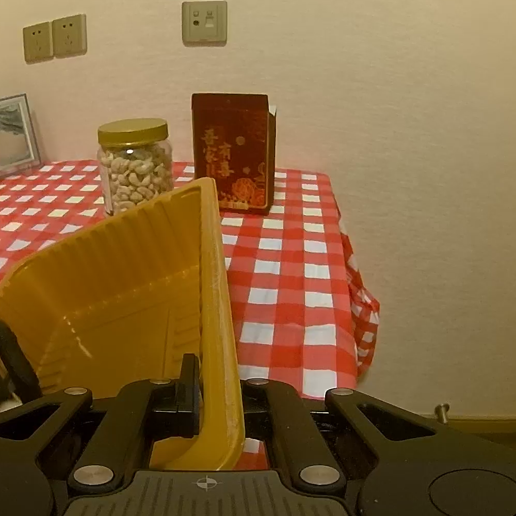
### Would rotating the camera to the left push the ribbed yellow plastic tray at (114, 297) further from the centre of view?
no

### Which way, left or right, should you tell someone standing in front of the camera and facing it to turn so the ribbed yellow plastic tray at (114, 297) is straight ahead?
right

